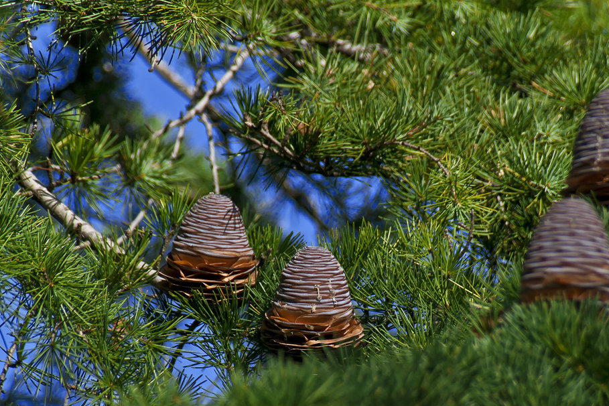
**I want to know how far the bare branch located at (75,220) is from the camera.**
24.0 in

